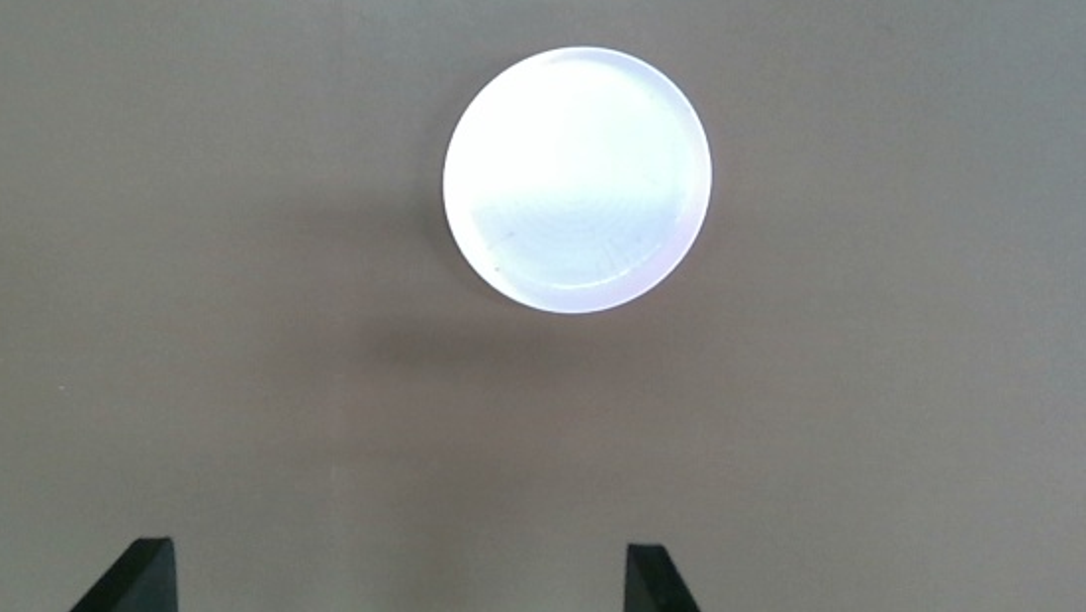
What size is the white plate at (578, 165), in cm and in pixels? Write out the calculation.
Real size ≈ 18.6 cm
Opposite edges: (444, 180), (711, 180)
Apparent size = 711 - 444 = 267 px
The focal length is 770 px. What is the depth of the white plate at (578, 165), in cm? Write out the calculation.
Depth = focal length × real size / apparent size = 770 × 18.6 / 267 = 53.6 cm
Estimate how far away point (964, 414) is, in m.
0.598
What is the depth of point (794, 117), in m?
0.535
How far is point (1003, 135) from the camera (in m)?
0.537
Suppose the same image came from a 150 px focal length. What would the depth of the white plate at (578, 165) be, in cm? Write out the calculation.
Depth = focal length × real size / apparent size = 150 × 18.6 / 267 = 10.4 cm
